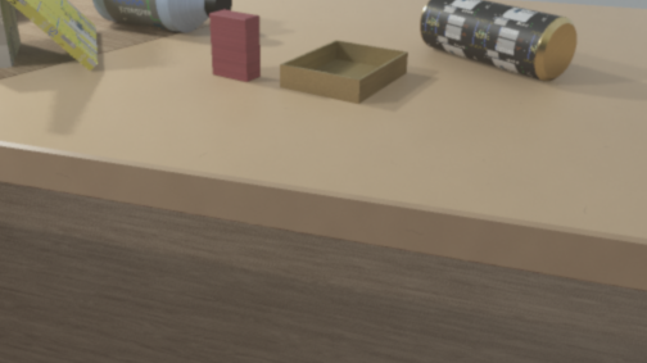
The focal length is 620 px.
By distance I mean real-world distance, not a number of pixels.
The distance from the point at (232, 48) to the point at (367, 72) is 113 mm.
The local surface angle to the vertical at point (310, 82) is 0°.
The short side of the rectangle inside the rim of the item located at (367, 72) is 65 mm.
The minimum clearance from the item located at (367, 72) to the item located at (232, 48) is 27 mm.
